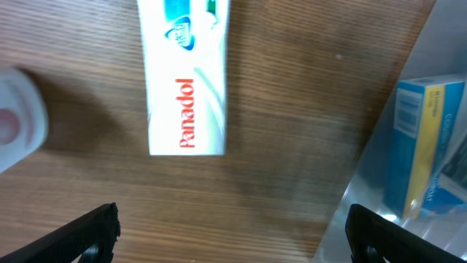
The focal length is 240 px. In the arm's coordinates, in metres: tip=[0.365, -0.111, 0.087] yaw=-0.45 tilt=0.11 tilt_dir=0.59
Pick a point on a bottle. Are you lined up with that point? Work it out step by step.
Bottle: at (23, 112)
Where the gripper would land: (227, 143)
Gap right in the picture ≈ -0.133 m
Gap up in the picture ≈ 0.021 m
Picture right, in the arm's axes = (cos(yaw), sin(yaw)) = (cos(-0.45), sin(-0.45)) = (0.900, -0.435)
Picture up, in the arm's axes = (-sin(yaw), cos(yaw)) = (0.435, 0.900)
Move = gap right * picture right + gap up * picture up = -0.133 * (0.900, -0.435) + 0.021 * (0.435, 0.900) = (-0.111, 0.077) m
Goal = tip + move = (0.365, -0.111) + (-0.111, 0.077) = (0.254, -0.034) m
Length of the move = sqrt((-0.111)^2 + 0.077^2) = 0.135 m
Lined up (within 0.02 m)? 0.135 >= 0.02, so no
